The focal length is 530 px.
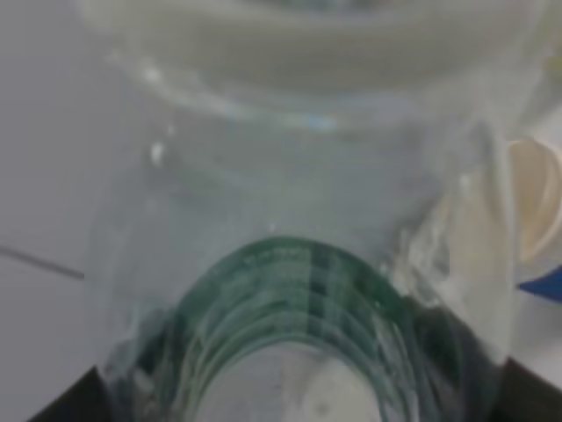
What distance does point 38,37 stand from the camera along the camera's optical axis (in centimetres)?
35.0

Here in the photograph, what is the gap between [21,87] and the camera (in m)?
0.36

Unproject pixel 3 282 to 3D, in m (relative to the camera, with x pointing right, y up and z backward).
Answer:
(-0.211, -0.051, -0.402)

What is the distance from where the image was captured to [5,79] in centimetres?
35.2

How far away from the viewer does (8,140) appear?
0.36m

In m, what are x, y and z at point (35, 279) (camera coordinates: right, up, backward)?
(-0.188, -0.049, -0.404)

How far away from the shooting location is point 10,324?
41.3 centimetres

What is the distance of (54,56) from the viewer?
1.162 ft

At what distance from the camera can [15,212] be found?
0.38 m

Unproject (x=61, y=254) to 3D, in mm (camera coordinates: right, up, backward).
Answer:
(-165, -30, -396)

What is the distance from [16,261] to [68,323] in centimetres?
6.3

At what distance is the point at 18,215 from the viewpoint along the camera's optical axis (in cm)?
38.4

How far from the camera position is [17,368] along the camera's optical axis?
1.398 feet
